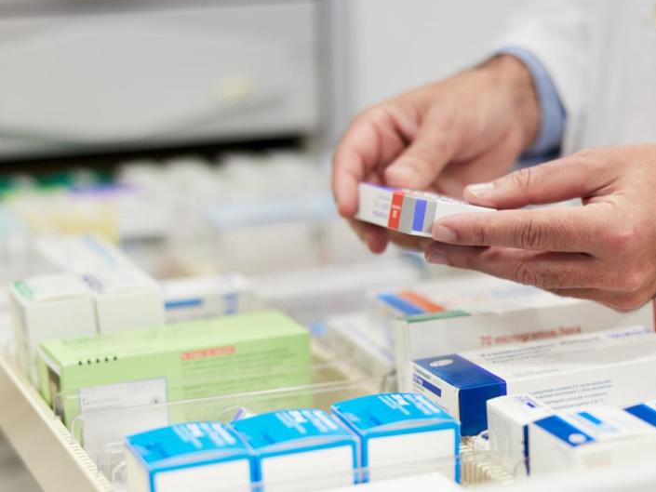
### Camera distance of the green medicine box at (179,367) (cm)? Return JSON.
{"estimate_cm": 79.0}

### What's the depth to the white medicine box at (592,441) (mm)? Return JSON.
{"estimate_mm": 645}

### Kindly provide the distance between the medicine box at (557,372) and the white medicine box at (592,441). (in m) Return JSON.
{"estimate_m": 0.099}

